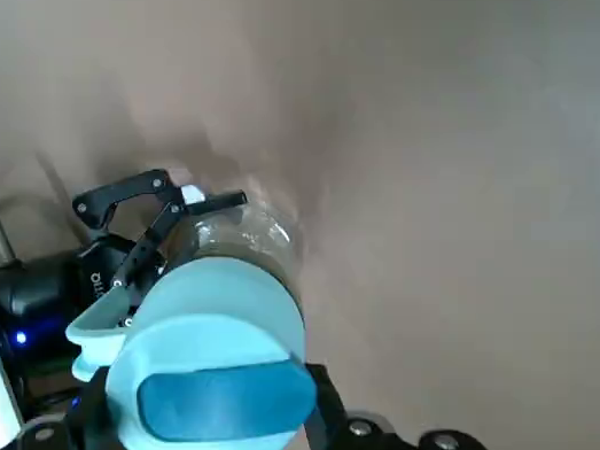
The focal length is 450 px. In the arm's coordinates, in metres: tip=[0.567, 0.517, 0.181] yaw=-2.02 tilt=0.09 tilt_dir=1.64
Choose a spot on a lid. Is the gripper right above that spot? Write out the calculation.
Lid: pixel (213, 324)
Going straight down, the gripper lands at: (214, 379)
Error right in the picture ≈ 0.004 m
Error up in the picture ≈ 0.032 m
Picture right, in the arm's axes = (cos(yaw), sin(yaw)) = (cos(-2.02), sin(-2.02)) = (-0.434, -0.901)
Picture up, in the arm's axes = (-sin(yaw), cos(yaw)) = (0.901, -0.434)
Move = error right * picture right + error up * picture up = 0.004 * (-0.434, -0.901) + 0.032 * (0.901, -0.434) = (0.027, -0.017) m
New position = tip + move = (0.567, 0.517) + (0.027, -0.017) = (0.594, 0.500) m
Length of the move = sqrt(0.027^2 + (-0.017)^2) = 0.032 m
Lined up (within 0.02 m)? 0.032 >= 0.02, so no
